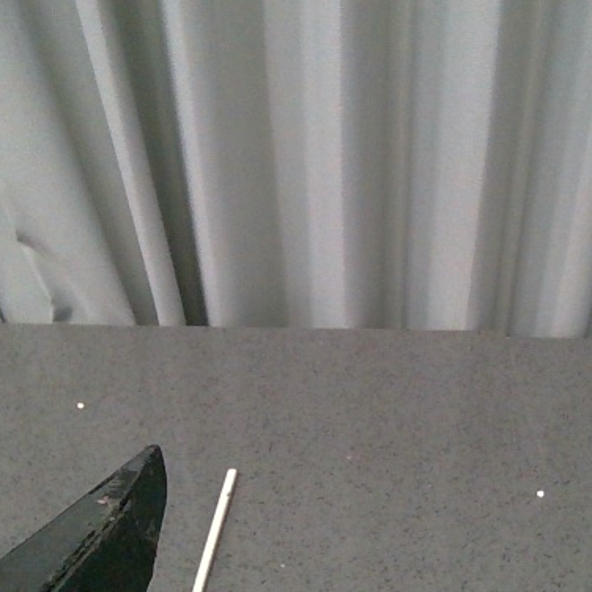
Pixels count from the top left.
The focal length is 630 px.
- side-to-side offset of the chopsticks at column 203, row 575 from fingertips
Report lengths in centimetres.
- 11 centimetres to the left
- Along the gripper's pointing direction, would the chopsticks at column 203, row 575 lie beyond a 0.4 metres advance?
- No
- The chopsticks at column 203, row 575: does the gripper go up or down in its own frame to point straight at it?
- Down
